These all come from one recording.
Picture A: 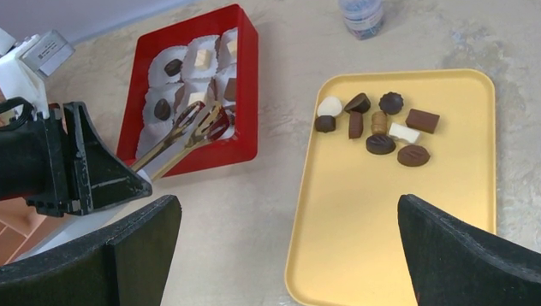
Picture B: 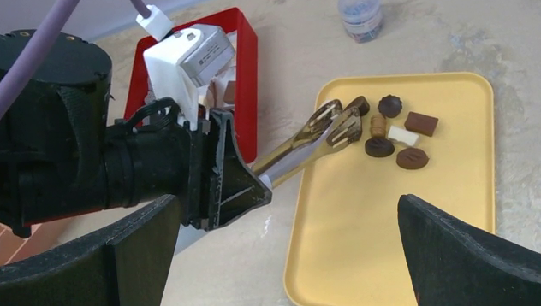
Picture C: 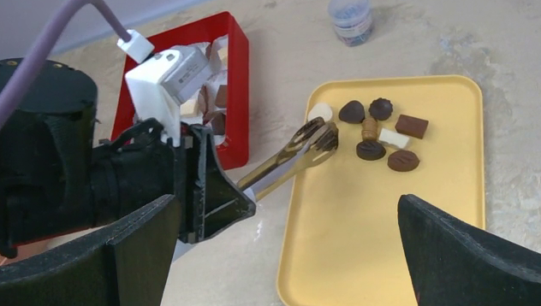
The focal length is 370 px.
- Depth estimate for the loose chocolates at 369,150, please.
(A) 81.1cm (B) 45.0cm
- (B) 45.0cm
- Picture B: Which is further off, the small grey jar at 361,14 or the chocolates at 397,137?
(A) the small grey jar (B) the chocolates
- (A) the small grey jar
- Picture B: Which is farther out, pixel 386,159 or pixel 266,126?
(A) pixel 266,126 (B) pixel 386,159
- (A) pixel 266,126
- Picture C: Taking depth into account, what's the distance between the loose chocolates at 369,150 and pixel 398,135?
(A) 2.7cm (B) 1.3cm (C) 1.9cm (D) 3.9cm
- (D) 3.9cm
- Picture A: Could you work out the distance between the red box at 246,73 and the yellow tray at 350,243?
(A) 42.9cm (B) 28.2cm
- (B) 28.2cm
